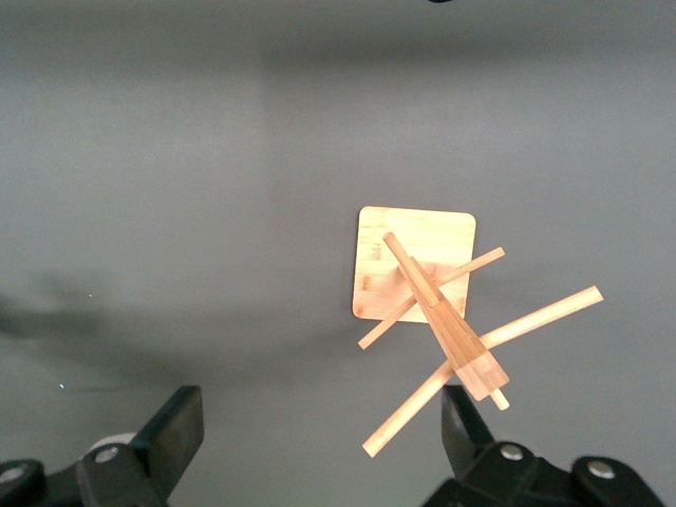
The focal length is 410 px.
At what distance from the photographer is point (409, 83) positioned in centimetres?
54.6

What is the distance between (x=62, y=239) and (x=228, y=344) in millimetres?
286

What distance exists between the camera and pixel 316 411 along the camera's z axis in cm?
63.0

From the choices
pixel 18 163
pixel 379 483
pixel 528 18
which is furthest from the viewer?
pixel 379 483

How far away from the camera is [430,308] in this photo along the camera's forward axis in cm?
36.1

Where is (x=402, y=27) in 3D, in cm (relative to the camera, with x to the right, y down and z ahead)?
(8.2, -29.9, 53.5)

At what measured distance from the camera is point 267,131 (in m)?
0.560

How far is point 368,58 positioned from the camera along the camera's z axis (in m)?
0.542

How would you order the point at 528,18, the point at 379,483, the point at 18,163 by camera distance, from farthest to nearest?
the point at 379,483 → the point at 18,163 → the point at 528,18

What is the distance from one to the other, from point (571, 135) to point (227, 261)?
0.511 m

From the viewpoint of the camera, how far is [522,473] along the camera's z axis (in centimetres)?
9.6

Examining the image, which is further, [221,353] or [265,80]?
[221,353]

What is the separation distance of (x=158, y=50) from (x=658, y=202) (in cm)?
71.9

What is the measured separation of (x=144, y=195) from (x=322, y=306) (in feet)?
0.985

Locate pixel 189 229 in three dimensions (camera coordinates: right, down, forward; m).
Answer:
(-0.217, -0.036, 0.585)

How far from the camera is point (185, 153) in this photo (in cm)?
56.7

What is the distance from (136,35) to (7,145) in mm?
241

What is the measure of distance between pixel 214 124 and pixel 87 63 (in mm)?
189

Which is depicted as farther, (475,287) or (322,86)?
(475,287)

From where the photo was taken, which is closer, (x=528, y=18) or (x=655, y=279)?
(x=528, y=18)

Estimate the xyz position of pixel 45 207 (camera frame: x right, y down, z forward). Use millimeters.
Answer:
(-425, -69, 583)

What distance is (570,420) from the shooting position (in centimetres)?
62.6

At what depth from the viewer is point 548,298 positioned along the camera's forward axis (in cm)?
59.4
